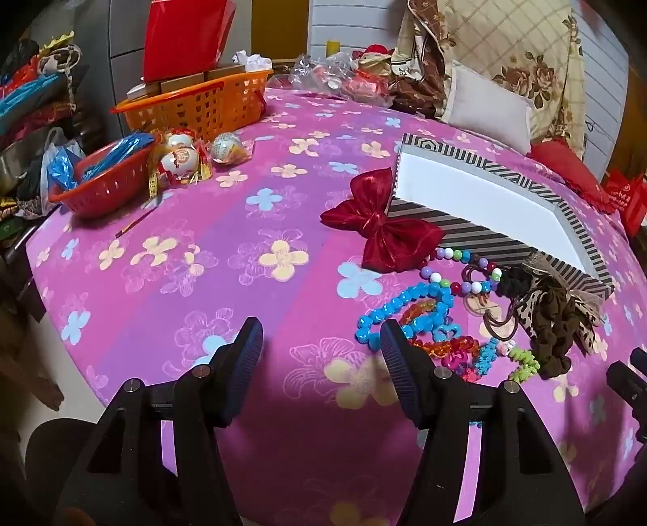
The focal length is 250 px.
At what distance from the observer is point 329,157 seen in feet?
1.093

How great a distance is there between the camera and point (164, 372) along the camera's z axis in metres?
0.125

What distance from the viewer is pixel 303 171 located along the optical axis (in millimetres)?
299

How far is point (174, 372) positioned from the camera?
127mm

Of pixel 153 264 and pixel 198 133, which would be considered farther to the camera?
pixel 198 133

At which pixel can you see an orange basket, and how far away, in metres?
[202,101], 0.294 metres

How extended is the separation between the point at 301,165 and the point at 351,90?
2.228 ft

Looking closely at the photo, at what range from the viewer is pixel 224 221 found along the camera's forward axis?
0.741 ft

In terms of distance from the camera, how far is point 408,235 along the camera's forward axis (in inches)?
7.49

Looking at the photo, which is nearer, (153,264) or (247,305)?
(247,305)

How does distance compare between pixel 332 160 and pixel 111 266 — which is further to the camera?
pixel 332 160

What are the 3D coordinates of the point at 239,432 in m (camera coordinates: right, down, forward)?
(-0.044, 0.091, 0.108)

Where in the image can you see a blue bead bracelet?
[404,308]

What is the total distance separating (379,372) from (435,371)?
0.221 ft

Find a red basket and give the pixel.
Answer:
(105, 182)

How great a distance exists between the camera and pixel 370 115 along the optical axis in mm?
530

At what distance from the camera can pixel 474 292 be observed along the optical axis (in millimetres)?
169

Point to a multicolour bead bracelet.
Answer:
(453,279)

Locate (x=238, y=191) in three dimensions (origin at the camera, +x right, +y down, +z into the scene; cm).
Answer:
(-9.2, -8.3, 26.3)

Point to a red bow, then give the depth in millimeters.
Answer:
(380,231), 201 millimeters

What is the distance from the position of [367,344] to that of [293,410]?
61 mm

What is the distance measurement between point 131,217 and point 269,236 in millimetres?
184
